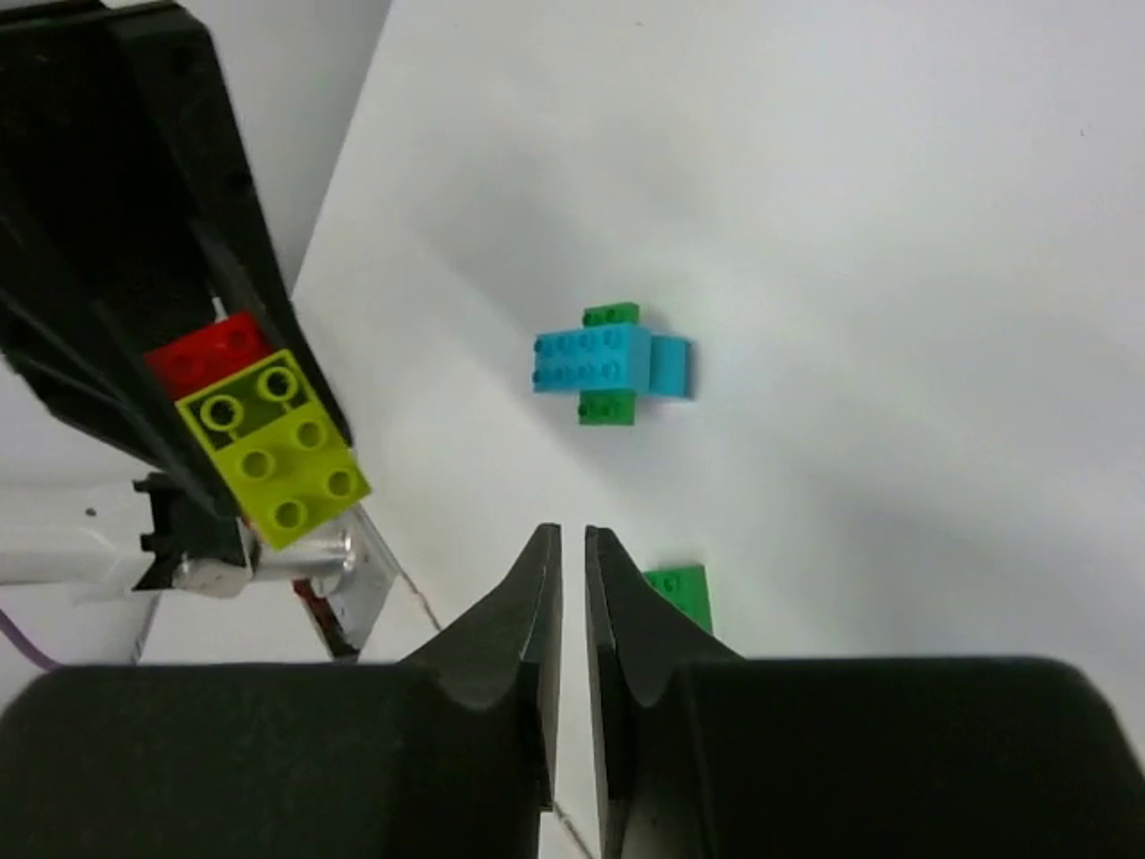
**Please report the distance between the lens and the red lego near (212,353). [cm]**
20 centimeters

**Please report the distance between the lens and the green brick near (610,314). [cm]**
36 centimeters

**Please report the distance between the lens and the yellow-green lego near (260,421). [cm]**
19 centimeters

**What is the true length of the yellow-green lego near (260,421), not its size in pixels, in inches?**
2 inches

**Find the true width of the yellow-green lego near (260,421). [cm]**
3 centimeters

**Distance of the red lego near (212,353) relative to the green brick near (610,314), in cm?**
21 centimeters

